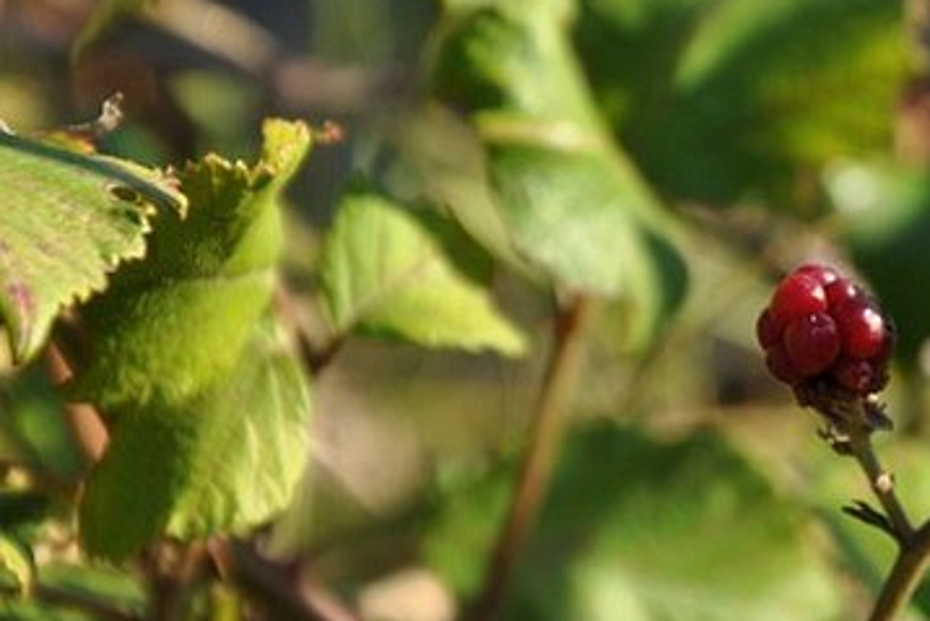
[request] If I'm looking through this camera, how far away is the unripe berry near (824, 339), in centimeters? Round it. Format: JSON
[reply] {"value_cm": 32}
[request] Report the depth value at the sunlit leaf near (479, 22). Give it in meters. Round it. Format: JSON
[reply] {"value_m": 0.40}
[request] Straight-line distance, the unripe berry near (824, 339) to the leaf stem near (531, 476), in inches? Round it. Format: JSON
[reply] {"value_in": 4}
